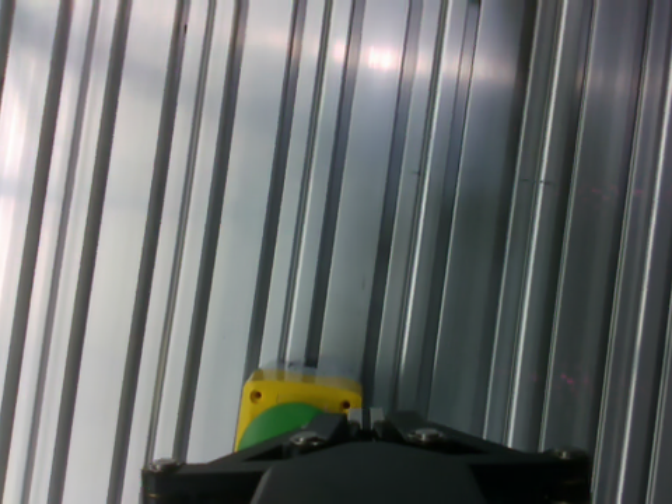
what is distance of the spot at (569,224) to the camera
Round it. 43 centimeters.
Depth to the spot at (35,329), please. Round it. 44 centimeters.
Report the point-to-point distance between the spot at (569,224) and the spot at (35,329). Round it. 37 centimeters.
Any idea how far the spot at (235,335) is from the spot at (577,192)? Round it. 25 centimeters.
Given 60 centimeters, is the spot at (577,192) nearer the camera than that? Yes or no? Yes.
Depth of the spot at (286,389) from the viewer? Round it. 37 centimeters.
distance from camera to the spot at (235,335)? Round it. 44 centimeters.
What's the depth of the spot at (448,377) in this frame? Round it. 43 centimeters.
